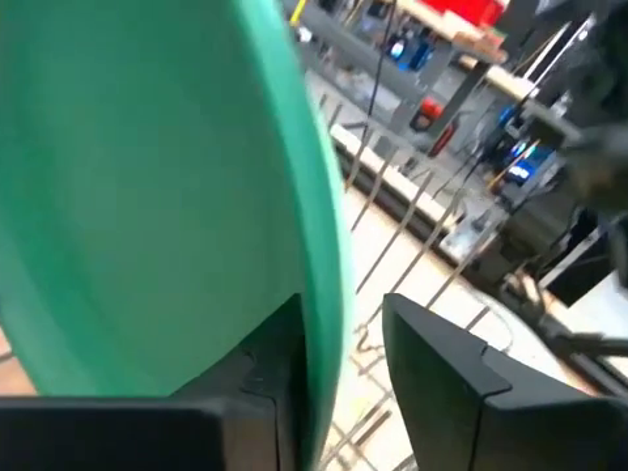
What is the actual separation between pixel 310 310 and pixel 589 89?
0.547 feet

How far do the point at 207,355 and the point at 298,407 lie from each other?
0.078 metres

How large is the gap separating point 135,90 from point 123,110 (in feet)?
0.033

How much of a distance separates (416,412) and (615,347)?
0.675 m

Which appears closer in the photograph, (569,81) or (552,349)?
(569,81)

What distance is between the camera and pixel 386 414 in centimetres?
38.1

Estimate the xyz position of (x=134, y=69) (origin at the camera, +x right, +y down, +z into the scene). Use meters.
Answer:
(-0.056, -0.051, 0.131)

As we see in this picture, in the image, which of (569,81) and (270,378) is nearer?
(270,378)

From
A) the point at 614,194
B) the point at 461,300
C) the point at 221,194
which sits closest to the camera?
the point at 221,194

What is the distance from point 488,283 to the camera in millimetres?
648

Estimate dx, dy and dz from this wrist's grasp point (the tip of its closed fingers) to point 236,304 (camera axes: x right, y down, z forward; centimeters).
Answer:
(-3.3, 0.2, 2.5)

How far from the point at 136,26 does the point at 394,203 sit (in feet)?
2.061

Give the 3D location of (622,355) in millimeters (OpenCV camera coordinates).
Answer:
(437, 170, 600)

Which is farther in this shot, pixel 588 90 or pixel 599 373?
pixel 599 373

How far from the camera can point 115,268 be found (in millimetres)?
169

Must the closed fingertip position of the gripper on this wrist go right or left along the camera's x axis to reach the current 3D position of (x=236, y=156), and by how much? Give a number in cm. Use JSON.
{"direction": "left", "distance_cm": 3.0}

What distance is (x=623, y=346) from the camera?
1.967 ft

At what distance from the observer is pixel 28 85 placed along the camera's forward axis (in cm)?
16.1

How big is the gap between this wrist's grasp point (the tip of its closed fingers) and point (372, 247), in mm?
492

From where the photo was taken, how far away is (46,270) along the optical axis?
0.619 ft

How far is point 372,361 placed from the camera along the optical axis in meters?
0.419

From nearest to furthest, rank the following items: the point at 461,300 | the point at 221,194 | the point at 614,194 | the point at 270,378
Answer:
the point at 270,378, the point at 221,194, the point at 614,194, the point at 461,300

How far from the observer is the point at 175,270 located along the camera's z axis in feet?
0.488

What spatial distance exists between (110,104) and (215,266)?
0.218 feet

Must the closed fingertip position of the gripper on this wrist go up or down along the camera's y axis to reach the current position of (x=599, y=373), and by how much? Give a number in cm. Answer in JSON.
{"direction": "down", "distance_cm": 18.6}

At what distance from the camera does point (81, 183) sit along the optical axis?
0.544ft

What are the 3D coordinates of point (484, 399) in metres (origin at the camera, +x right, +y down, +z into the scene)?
(0.023, 0.022, 0.058)
